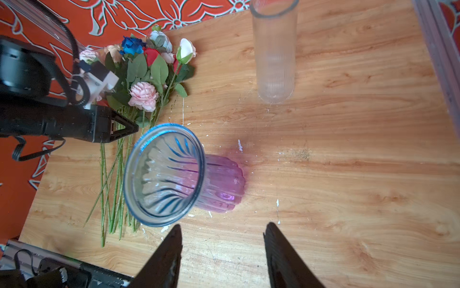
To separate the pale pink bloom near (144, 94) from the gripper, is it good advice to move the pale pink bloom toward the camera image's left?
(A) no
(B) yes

B

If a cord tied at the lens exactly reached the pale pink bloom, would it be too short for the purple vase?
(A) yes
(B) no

B

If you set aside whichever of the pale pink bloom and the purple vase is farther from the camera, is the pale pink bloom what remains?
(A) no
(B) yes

A

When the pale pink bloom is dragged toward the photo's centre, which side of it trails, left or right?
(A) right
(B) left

B

